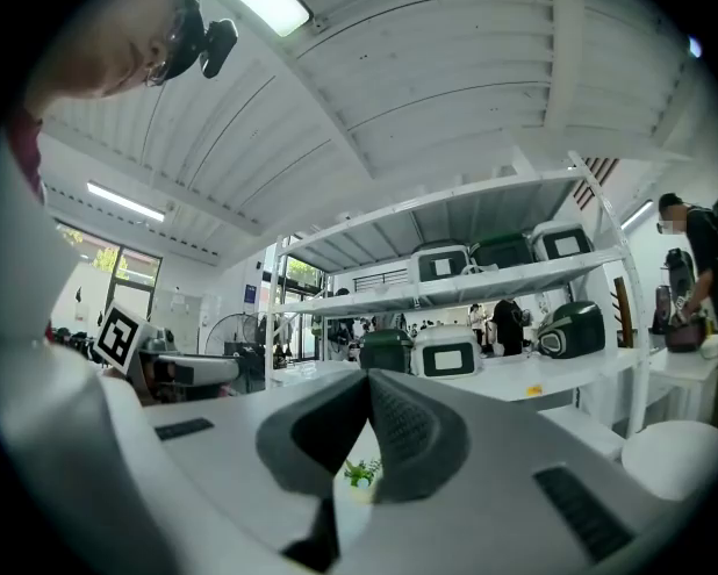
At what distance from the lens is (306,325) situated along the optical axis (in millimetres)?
5605

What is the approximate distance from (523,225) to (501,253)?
56.7 centimetres

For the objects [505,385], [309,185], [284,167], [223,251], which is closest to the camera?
[505,385]

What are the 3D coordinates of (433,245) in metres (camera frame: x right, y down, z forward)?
(0.387, -0.216, 0.845)

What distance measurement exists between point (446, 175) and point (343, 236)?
1.203m

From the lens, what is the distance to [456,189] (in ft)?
2.215

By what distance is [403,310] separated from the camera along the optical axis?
128.6 centimetres

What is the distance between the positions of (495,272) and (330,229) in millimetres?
874

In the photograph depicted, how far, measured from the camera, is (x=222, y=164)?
1.397 meters

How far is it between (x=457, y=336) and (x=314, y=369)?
914 mm

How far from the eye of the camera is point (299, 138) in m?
1.296

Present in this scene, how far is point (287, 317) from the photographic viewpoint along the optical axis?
191.04 inches

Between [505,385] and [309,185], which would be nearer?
[505,385]

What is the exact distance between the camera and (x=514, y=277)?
1.660ft

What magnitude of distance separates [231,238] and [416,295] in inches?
141.64

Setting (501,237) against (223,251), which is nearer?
(501,237)

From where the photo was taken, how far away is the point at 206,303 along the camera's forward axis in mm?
2988

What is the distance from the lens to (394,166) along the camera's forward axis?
156.0 centimetres

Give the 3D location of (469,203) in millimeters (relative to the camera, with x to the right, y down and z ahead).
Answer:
(570, -432, 754)

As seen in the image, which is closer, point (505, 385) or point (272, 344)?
point (505, 385)

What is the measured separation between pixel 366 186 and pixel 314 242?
1.064 metres

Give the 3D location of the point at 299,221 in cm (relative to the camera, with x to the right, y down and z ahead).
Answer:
(-79.0, -86.5, 215.6)

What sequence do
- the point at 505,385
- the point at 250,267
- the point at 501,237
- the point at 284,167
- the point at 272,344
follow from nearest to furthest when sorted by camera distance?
the point at 505,385
the point at 501,237
the point at 272,344
the point at 284,167
the point at 250,267
